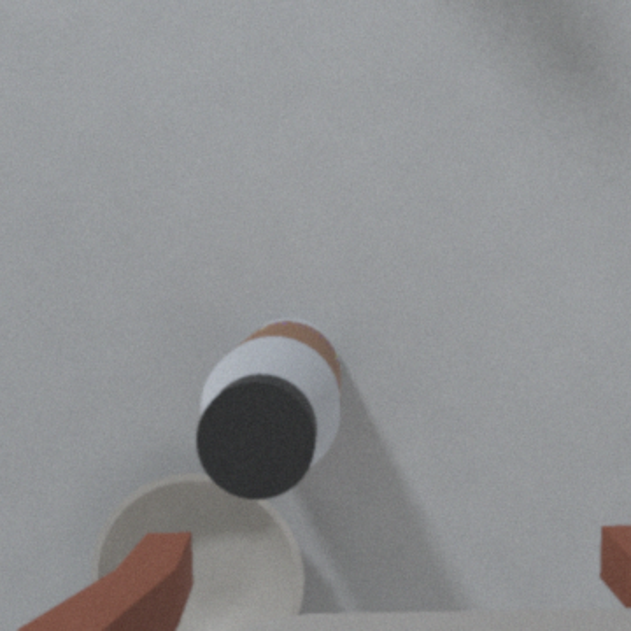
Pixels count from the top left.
What depth would a depth sensor at the camera report for the bowl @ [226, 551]? Use a full sentence. -> Looking through the camera, the bowl is about 293 millimeters away.
Up or down, in the image from the gripper's camera, to point the fingers at the bottle? Use a full sentence. -> To line up on the bottle, the camera view shows the gripper should go up.
What would it take, sideways and vertically, for the arm to point at point [456, 139]? Use a full sentence. -> Relative to where the gripper currently aims, point [456, 139] lies 41 millimeters to the right and 104 millimeters up.
You're trying to reach the bowl. Move left or right? Use a full sentence. -> From the hand's current position, the bowl is to the left.
Along the gripper's forward direction, how far do the fingertips have left to the bottle? Use a full sentence. -> Along where the gripper points, the separation between its tips and the bottle is 36 millimeters.
